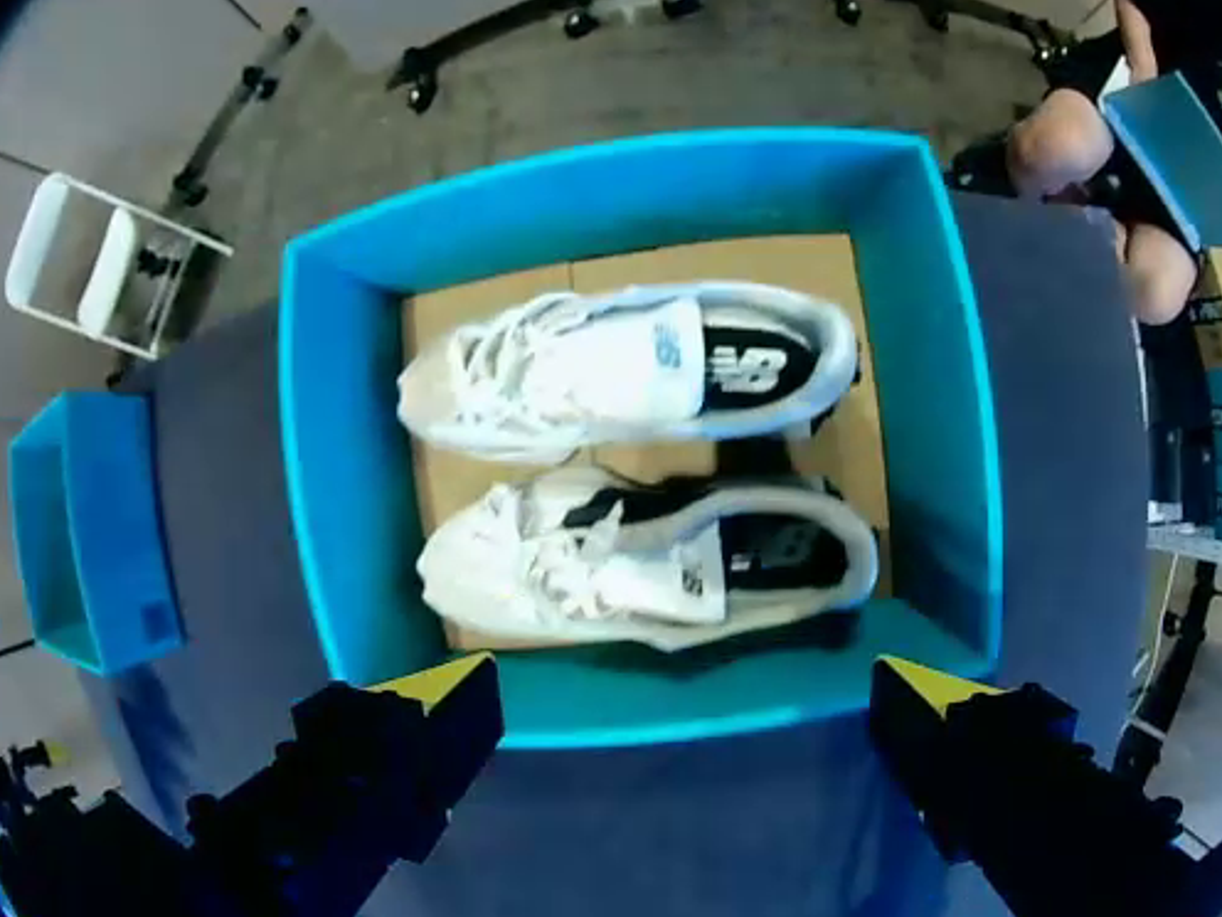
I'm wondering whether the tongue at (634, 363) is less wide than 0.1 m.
yes
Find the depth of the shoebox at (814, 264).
I'd say 35.5 cm.
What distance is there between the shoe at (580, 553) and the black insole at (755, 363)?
About 14.0 cm.
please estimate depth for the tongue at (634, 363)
26.1 cm from the camera.
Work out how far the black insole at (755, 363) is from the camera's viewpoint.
27.4 cm.
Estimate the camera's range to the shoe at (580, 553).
Somewhere near 27.6 cm.
